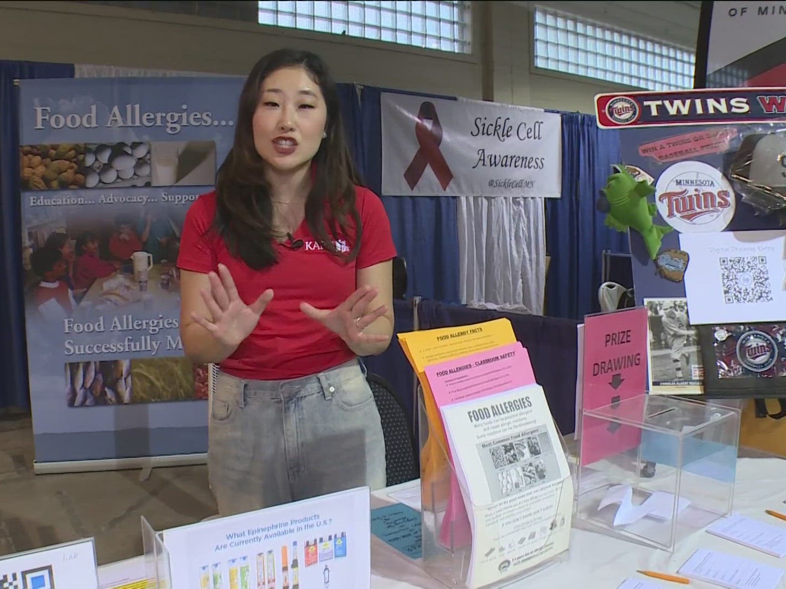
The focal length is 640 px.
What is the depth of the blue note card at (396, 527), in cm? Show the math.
Opposite edges: (403, 503), (403, 554)
Actual size parallel to the image plane ≈ 8.2 cm
Apparent size = 554 - 503 = 51 px
Distance from the camera = focal length · actual size / apparent size = 640 · 8.2 / 51 = 102.9 cm
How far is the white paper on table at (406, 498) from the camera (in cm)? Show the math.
Opposite edges: (387, 495), (420, 495)
Actual size parallel to the image plane ≈ 6.0 cm
Apparent size = 420 - 387 = 33 px
Distance from the camera = focal length · actual size / apparent size = 640 · 6.0 / 33 = 116.4 cm
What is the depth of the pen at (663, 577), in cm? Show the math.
Opposite edges: (638, 572), (690, 581)
Actual size parallel to the image plane ≈ 7.1 cm
Apparent size = √((690 - 638)² + (581 - 572)²) = 53 px
Distance from the camera = focal length · actual size / apparent size = 640 · 7.1 / 53 = 85.7 cm
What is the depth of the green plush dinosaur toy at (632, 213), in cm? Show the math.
Opposite edges: (606, 181), (672, 231)
Actual size parallel to the image plane ≈ 18.8 cm
Apparent size = √((672 - 606)² + (231 - 181)²) = 83 px
Distance from the camera = focal length · actual size / apparent size = 640 · 18.8 / 83 = 145.0 cm
